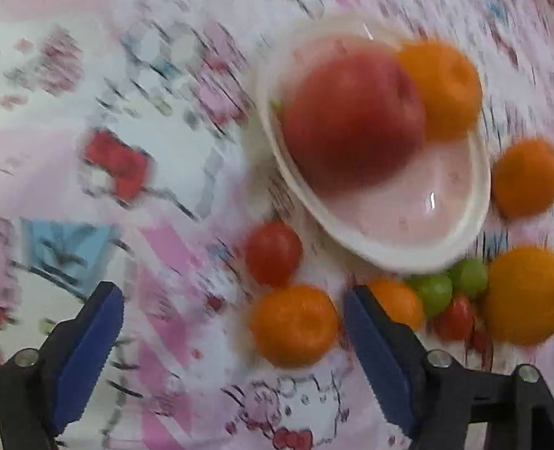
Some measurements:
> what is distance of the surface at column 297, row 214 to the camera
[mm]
Around 205 mm
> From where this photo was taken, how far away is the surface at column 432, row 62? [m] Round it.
Around 0.20 m
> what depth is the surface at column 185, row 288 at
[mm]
Around 170 mm
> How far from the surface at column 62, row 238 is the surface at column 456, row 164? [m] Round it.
Around 0.29 m
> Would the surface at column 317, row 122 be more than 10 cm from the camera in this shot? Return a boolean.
True
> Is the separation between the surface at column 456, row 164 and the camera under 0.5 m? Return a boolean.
True
